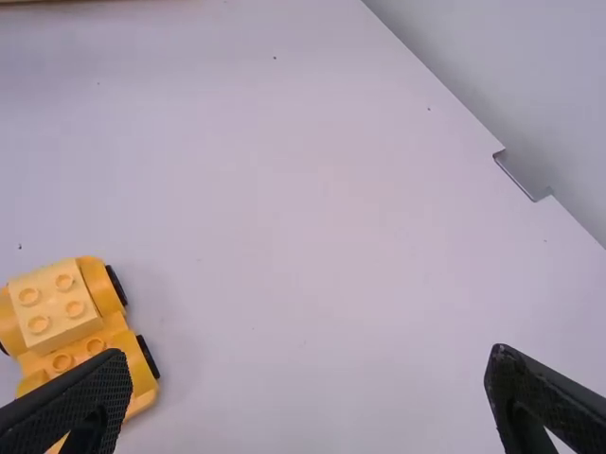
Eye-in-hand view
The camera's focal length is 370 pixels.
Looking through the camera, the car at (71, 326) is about 18.0 cm away.
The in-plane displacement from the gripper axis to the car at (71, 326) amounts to 11.5 cm left and 4.8 cm down.
